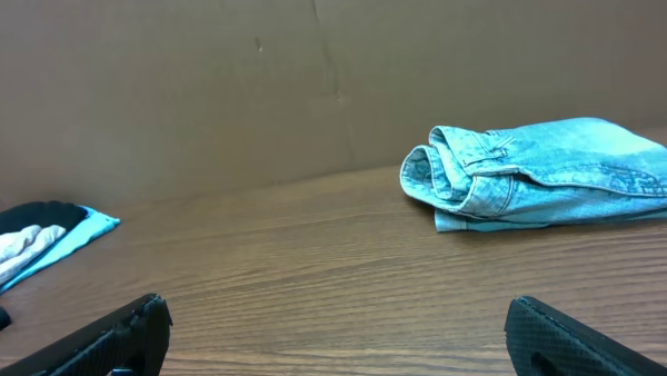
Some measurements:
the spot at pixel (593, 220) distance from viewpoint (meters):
0.371
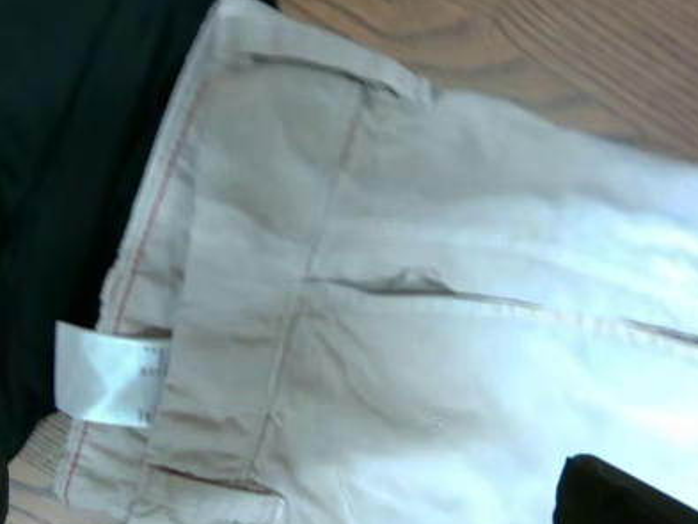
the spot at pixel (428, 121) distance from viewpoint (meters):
0.260
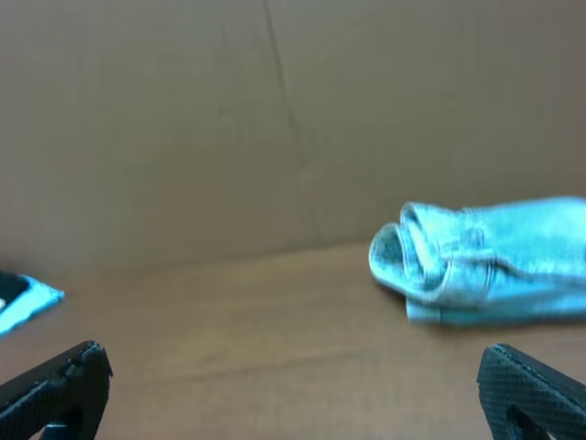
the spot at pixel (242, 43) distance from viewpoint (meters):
0.550
